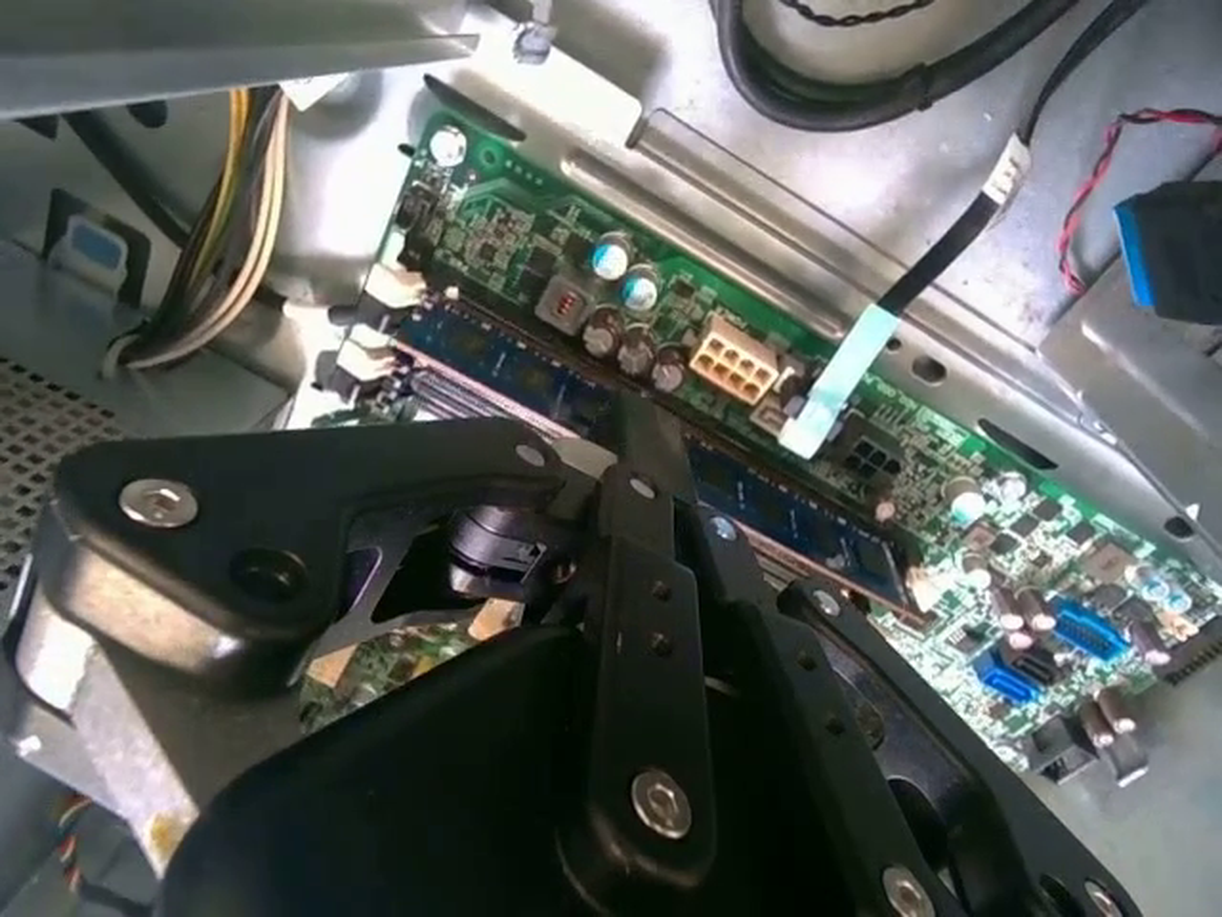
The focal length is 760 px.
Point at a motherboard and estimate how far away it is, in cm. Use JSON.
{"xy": [1028, 606], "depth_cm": 20.0}
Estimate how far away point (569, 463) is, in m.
0.128
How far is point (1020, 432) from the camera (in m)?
0.193
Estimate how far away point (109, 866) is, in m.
0.229
